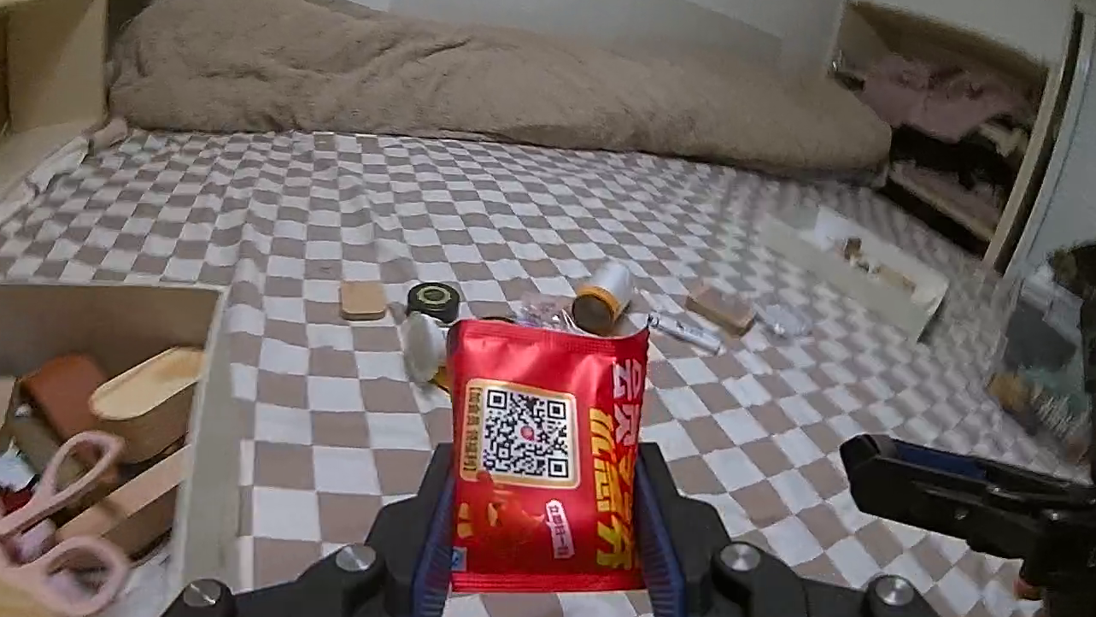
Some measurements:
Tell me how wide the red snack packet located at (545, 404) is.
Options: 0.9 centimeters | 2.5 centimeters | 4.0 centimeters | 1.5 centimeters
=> 4.0 centimeters
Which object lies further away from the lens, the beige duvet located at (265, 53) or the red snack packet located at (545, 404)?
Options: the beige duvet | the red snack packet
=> the beige duvet
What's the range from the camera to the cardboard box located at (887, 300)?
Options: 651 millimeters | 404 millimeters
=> 651 millimeters
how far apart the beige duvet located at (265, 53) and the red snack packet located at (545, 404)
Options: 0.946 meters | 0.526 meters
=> 0.946 meters
